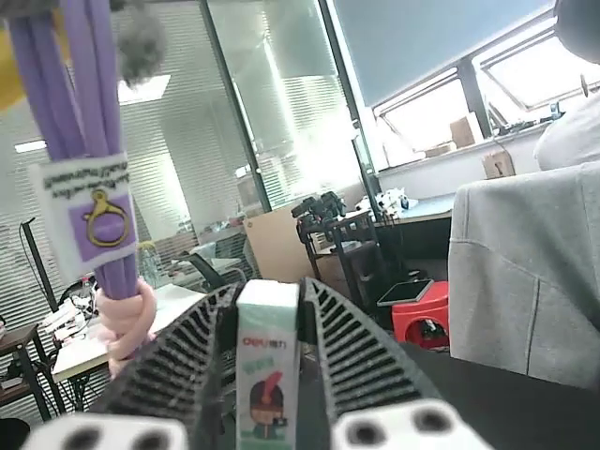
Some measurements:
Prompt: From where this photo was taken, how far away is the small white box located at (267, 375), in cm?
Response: 13 cm.

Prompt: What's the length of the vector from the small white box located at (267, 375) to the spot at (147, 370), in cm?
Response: 4 cm.

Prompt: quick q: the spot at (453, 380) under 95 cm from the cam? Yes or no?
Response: Yes.

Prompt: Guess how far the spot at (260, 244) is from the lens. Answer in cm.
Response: 278 cm.

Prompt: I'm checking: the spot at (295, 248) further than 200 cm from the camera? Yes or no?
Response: Yes.

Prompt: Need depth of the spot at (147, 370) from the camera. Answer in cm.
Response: 9 cm.

